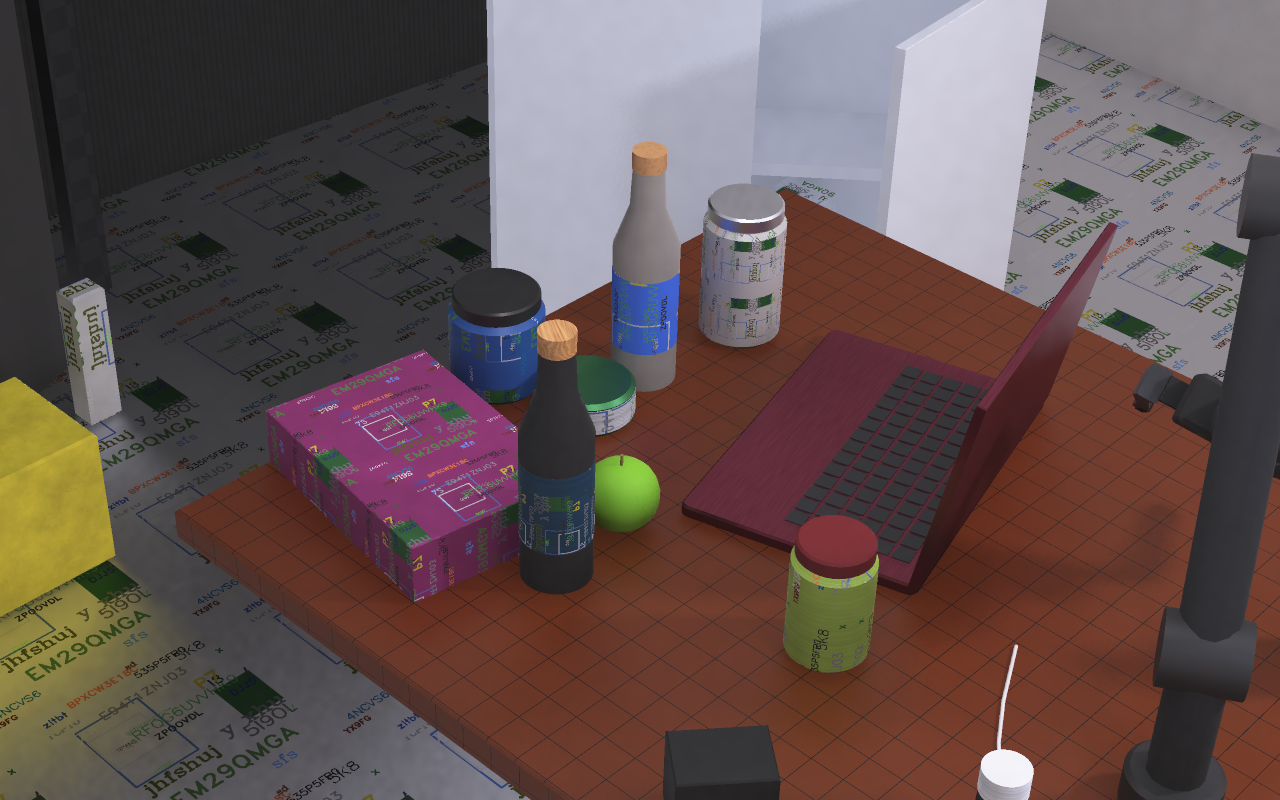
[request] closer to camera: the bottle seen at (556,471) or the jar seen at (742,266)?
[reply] The bottle.
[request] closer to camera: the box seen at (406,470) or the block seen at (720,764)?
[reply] The block.
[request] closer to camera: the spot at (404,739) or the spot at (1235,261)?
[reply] The spot at (404,739).
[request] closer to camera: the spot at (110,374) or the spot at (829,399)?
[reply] The spot at (829,399).
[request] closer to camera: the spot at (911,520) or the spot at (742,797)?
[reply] The spot at (742,797).
